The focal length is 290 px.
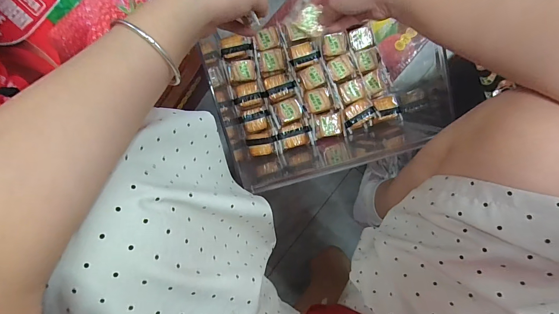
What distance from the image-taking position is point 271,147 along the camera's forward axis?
52.7 centimetres

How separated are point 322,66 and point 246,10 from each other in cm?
26.9

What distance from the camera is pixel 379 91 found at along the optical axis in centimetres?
53.8

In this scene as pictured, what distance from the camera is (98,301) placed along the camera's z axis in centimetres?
20.1

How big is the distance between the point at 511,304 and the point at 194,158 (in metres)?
0.30

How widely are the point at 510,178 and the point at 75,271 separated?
1.024 feet

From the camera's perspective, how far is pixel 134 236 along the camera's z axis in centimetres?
20.7

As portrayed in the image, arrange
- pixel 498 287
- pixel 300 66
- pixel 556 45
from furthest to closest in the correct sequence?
pixel 300 66 > pixel 498 287 > pixel 556 45

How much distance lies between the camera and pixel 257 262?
1.013 ft

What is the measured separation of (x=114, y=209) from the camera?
202 millimetres

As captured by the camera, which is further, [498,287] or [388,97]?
[388,97]

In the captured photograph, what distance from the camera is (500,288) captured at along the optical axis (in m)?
0.23

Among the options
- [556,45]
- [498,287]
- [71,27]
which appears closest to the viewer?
[556,45]

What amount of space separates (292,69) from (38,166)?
1.444 feet

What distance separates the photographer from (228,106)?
0.53 m

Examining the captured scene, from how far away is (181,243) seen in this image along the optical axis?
0.23 m

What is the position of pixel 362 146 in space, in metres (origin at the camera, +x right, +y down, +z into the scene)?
(0.151, -0.018, 0.533)

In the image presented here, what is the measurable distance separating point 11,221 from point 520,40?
1.103 ft

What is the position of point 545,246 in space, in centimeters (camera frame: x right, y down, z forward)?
(18.7, 6.3, 20.8)

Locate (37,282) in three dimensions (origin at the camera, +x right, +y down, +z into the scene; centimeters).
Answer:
(-13.8, 7.2, 16.9)

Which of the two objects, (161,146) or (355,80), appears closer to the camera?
(161,146)

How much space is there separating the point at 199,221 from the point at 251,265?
0.244 ft

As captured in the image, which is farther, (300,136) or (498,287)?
(300,136)
